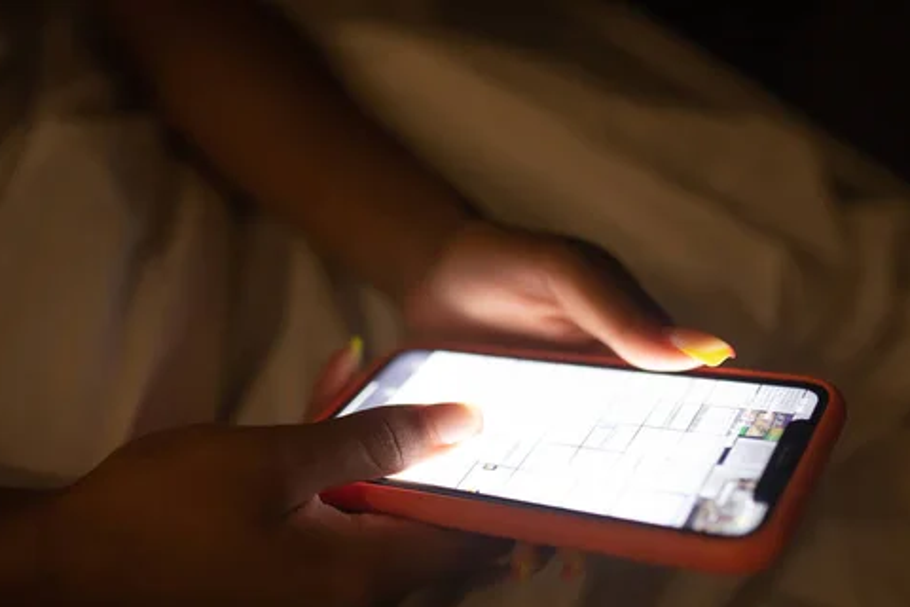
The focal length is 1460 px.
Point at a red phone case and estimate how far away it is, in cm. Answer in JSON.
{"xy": [601, 526], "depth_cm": 39.2}
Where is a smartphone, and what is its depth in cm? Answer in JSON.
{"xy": [607, 454], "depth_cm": 42.1}
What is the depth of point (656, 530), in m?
0.39
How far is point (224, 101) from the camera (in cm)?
51.9
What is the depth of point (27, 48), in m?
0.51
